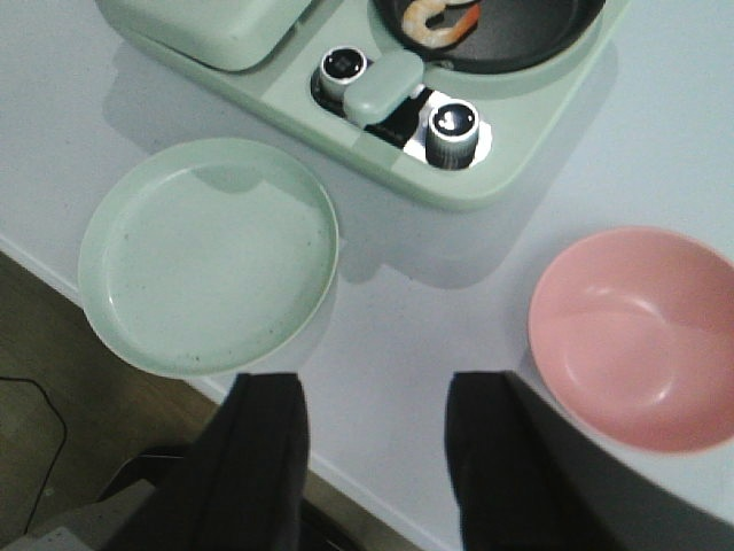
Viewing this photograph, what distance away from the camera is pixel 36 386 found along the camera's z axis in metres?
1.20

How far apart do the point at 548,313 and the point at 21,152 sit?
43.1 cm

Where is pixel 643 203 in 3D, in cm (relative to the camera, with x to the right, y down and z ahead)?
(20.3, -4.2, 41.1)

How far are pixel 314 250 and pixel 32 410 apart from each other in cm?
106.0

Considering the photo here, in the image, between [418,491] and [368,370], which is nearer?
[418,491]

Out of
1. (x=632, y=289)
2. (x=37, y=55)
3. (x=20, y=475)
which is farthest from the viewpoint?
(x=20, y=475)

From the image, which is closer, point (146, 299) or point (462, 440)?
point (462, 440)

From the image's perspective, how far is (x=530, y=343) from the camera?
32.5cm

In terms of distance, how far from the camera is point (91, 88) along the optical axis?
0.48m

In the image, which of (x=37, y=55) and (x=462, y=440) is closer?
(x=462, y=440)

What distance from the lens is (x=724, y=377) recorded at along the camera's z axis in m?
0.32

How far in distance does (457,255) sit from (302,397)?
1.028 ft

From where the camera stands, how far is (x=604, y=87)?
0.45 metres

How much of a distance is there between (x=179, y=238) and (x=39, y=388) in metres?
0.99

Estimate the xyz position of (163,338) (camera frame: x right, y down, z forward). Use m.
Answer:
(-0.140, 0.053, 0.396)

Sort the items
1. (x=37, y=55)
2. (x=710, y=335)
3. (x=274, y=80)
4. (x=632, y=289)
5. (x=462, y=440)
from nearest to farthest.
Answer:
1. (x=462, y=440)
2. (x=710, y=335)
3. (x=632, y=289)
4. (x=274, y=80)
5. (x=37, y=55)

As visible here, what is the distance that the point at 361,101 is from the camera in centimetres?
33.8

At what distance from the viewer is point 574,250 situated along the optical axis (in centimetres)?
34.6

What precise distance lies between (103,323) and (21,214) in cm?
13.1

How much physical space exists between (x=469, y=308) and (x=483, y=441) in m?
0.31

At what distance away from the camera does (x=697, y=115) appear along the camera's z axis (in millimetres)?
433

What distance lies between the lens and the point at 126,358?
1.228 ft

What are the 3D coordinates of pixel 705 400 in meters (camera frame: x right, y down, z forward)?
(0.194, 0.078, 0.323)
